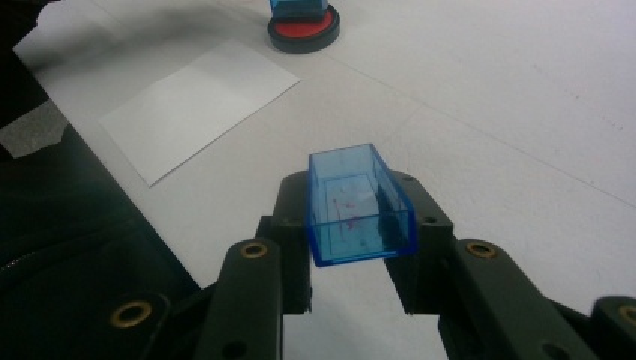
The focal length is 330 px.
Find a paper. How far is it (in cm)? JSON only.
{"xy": [200, 101], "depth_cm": 27.8}
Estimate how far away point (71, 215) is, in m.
0.228
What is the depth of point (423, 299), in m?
0.077
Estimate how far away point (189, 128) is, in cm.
26.1
